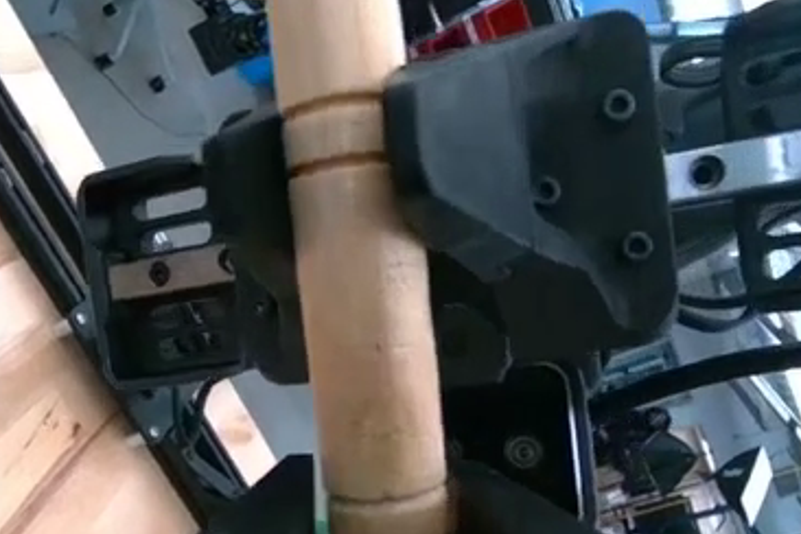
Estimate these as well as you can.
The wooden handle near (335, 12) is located 7 cm from the end effector's fingertips.
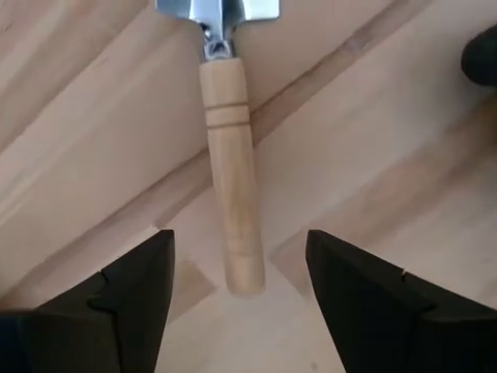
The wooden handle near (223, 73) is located 6 cm from the end effector's fingertips.
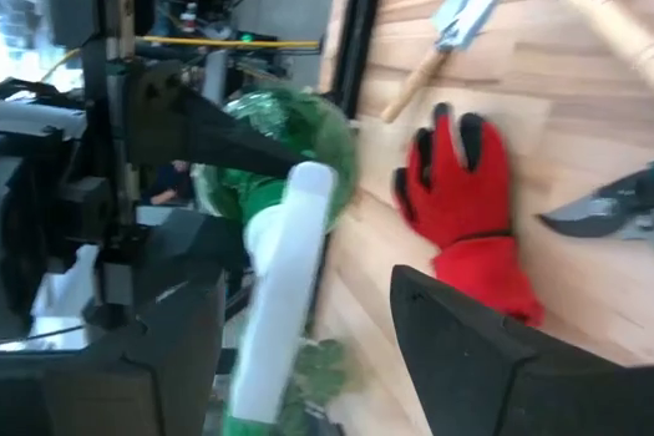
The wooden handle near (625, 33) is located 25 cm from the end effector's fingertips.
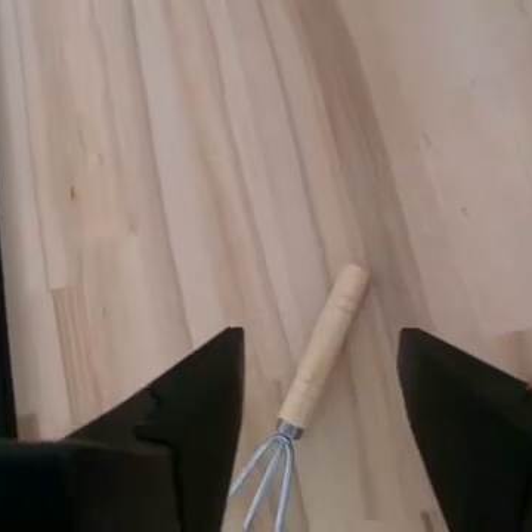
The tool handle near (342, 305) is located 15 cm from the end effector's fingertips.
